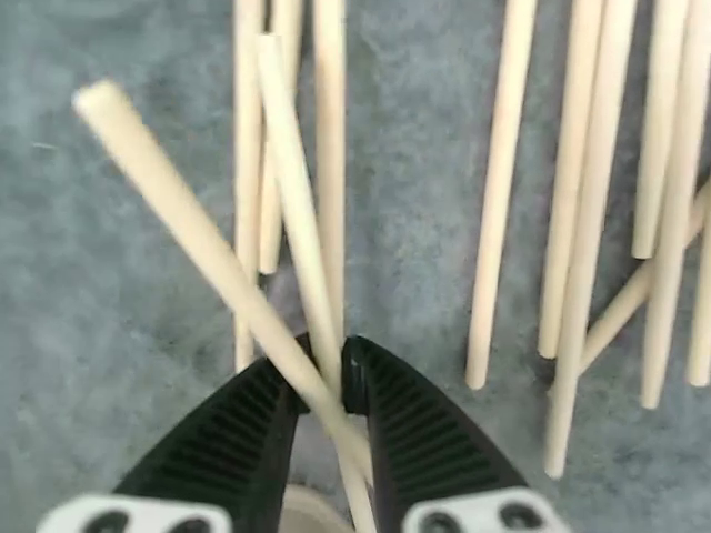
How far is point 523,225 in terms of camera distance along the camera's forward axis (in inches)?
4.88

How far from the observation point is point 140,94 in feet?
0.357

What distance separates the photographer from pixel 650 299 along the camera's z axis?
0.421ft

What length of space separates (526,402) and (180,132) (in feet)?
0.394

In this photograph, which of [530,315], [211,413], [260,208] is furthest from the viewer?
[530,315]

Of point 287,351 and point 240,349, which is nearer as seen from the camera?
point 287,351

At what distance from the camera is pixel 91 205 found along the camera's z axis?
120 millimetres

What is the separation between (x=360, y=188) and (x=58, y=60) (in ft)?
0.228

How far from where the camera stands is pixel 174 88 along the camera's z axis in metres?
0.108

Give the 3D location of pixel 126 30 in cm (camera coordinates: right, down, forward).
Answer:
(-4.9, -4.9, 10.3)

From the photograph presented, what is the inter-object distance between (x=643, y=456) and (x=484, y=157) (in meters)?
0.116

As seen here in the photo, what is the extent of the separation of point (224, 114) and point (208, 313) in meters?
0.053

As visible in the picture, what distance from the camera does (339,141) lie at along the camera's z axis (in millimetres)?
108

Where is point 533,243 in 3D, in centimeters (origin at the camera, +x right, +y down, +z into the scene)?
(4.2, -0.6, 12.6)

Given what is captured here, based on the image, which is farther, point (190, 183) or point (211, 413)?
point (190, 183)

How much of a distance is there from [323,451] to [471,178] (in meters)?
0.096

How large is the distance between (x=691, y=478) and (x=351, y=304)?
0.132m

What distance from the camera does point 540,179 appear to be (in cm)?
11.9

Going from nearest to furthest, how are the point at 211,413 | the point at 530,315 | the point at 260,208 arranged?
the point at 211,413
the point at 260,208
the point at 530,315

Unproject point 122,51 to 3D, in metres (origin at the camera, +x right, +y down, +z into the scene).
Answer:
(-0.051, -0.045, 0.105)

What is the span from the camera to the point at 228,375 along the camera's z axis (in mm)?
144

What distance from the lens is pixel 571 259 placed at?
124 millimetres

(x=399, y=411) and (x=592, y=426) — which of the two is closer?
(x=399, y=411)
